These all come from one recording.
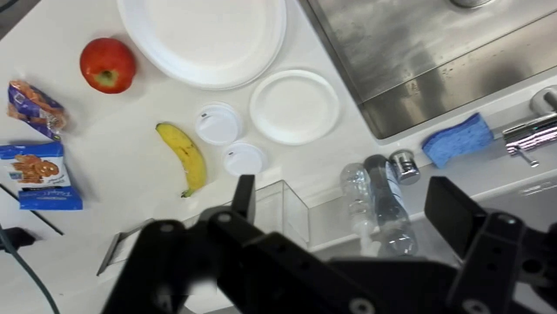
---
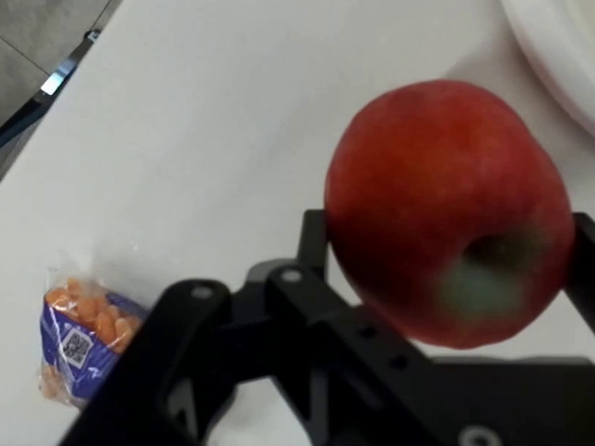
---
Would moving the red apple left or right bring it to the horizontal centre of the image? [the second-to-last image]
Right.

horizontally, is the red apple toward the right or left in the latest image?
Right.

